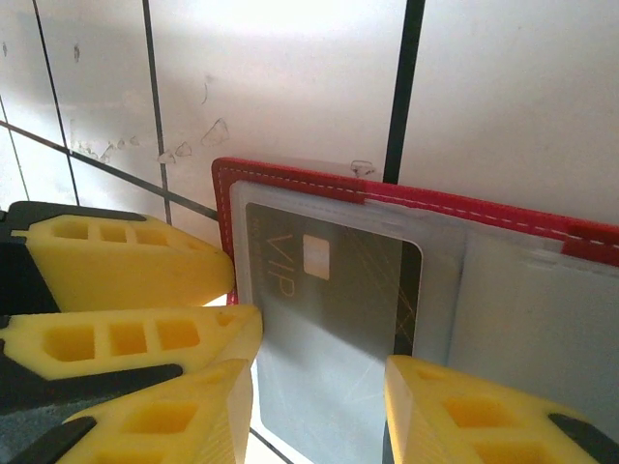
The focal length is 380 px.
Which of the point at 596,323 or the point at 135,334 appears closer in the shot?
the point at 596,323

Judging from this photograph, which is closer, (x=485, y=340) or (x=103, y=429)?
(x=103, y=429)

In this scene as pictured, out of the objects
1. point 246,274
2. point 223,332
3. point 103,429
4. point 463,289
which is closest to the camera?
point 103,429

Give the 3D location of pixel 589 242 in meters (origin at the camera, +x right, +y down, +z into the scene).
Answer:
(0.049, 0.001, 0.066)

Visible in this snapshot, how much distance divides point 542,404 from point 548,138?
4.6 cm

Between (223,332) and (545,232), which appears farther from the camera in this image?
(223,332)

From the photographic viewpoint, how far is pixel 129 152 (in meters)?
0.168

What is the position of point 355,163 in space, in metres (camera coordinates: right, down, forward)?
(0.011, -0.018, 0.095)

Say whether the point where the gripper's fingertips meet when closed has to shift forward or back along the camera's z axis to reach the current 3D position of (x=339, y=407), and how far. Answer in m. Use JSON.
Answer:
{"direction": "forward", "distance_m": 0.020}

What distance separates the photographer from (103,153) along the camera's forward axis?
0.184 m

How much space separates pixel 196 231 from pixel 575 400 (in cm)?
12.8

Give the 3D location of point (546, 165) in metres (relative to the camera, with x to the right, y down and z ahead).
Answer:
(0.043, -0.013, 0.069)

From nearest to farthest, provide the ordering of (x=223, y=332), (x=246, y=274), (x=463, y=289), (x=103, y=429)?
(x=103, y=429) → (x=463, y=289) → (x=223, y=332) → (x=246, y=274)

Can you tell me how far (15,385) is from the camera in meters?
0.071

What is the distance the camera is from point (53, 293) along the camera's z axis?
11.6cm

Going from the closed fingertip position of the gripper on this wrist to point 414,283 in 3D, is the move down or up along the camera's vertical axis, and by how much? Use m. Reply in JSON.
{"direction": "up", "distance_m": 0.024}

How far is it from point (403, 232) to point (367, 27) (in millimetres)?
45

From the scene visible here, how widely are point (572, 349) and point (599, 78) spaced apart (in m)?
0.048

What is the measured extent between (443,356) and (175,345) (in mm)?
68

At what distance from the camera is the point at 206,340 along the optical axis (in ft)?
0.318

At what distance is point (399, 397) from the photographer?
0.255ft

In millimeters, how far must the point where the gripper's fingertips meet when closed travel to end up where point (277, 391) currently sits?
46

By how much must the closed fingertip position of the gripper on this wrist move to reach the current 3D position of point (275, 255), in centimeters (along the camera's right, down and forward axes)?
(-1.2, -2.9, 2.0)

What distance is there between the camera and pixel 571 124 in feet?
0.212

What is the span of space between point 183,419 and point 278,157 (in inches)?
2.80

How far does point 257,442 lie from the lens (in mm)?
174

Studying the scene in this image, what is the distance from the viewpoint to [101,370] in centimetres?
7.9
